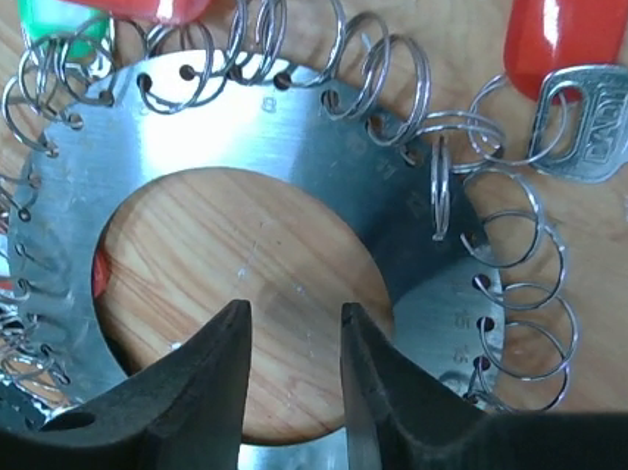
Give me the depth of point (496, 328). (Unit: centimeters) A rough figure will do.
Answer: 14
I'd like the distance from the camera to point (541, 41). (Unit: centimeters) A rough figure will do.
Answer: 11
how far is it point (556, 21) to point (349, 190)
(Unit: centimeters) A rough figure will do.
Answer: 6
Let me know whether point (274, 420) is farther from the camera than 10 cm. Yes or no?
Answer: yes
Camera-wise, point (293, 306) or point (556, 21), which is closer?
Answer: point (556, 21)
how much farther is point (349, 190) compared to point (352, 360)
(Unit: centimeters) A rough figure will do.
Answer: 3
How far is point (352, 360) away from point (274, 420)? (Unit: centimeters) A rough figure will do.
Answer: 8
